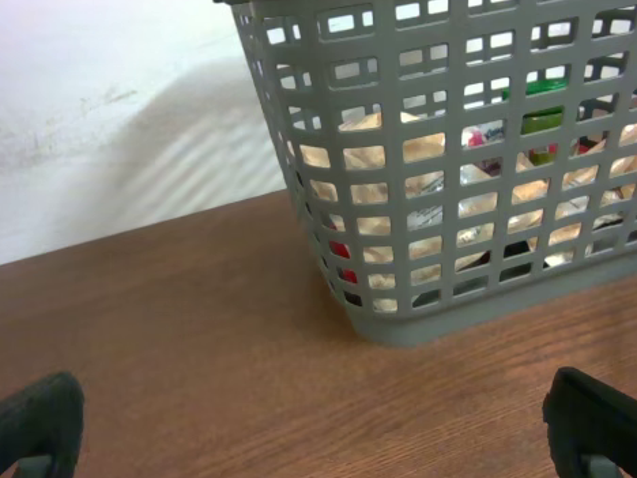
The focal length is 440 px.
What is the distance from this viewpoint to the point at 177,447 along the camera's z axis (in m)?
0.298

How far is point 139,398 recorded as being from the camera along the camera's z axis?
1.119 feet

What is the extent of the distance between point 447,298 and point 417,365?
5.5cm

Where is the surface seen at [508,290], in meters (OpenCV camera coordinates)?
(0.143, 0.039, 0.328)

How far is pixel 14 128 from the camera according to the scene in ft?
1.699

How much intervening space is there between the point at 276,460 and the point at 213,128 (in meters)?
0.429

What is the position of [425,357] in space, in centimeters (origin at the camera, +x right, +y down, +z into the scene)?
(8.1, 8.9, 33.1)

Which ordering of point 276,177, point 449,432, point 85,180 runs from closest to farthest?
point 449,432 < point 85,180 < point 276,177

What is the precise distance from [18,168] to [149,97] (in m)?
0.177

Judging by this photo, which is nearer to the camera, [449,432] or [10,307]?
[449,432]

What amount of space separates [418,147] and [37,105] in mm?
474

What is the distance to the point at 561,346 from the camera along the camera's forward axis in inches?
12.48

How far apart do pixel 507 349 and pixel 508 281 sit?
0.051m

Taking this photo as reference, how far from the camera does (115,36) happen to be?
19.87 inches

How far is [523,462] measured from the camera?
0.821 feet

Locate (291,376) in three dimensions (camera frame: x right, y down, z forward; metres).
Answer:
(-0.020, 0.104, 0.336)

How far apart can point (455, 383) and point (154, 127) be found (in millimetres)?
461

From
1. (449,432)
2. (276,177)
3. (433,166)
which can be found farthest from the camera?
(276,177)

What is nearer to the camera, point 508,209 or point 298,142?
point 298,142

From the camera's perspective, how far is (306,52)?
21.0 cm

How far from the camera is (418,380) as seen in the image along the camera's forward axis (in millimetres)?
313

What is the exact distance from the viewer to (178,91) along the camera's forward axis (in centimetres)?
54.9

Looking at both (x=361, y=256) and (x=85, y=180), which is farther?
(x=85, y=180)
